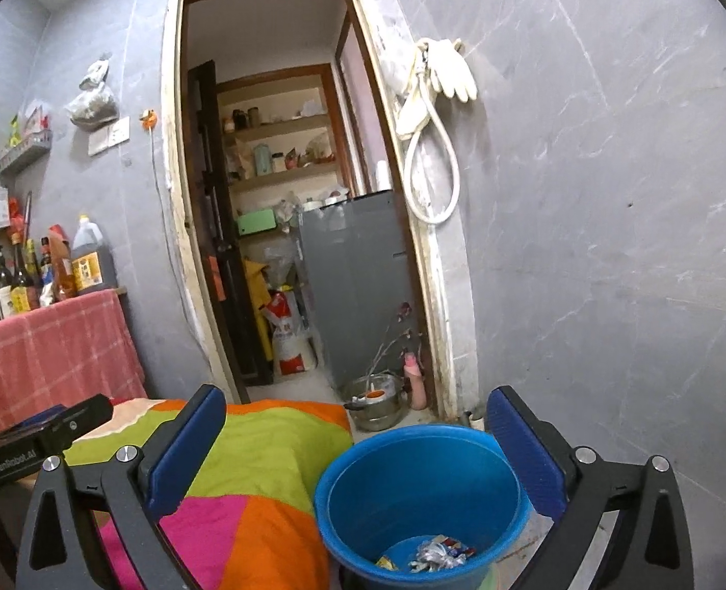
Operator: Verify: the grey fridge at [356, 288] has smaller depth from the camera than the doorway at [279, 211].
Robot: Yes.
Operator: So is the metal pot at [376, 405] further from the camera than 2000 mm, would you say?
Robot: No.
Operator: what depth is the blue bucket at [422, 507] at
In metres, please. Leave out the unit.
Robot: 0.447
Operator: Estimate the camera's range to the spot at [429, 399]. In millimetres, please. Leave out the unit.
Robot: 1134
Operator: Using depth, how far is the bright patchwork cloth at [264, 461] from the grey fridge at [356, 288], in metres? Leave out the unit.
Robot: 0.972
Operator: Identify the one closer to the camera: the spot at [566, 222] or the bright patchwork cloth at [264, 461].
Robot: bright patchwork cloth at [264, 461]
